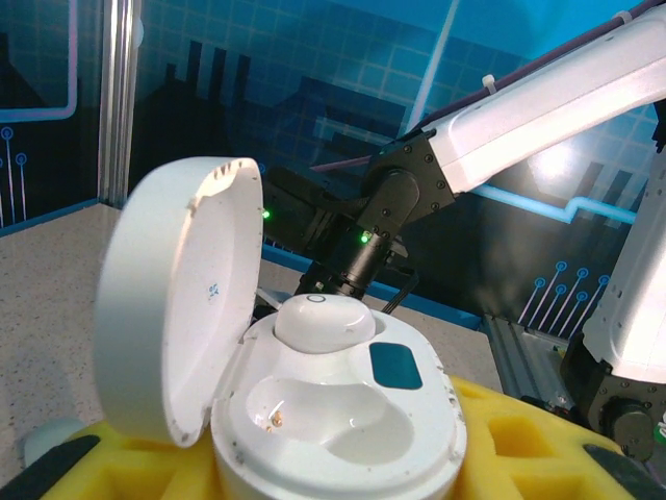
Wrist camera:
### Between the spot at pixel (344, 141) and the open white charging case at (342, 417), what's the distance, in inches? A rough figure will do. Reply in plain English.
Measured in 3D, the distance from the spot at pixel (344, 141) to the open white charging case at (342, 417) is 25 inches.

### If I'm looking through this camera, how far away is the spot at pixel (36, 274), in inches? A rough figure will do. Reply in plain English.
The spot at pixel (36, 274) has a depth from the camera of 19 inches.

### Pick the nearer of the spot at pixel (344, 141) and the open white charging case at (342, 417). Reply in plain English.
Between the spot at pixel (344, 141) and the open white charging case at (342, 417), the lens is nearest to the open white charging case at (342, 417).

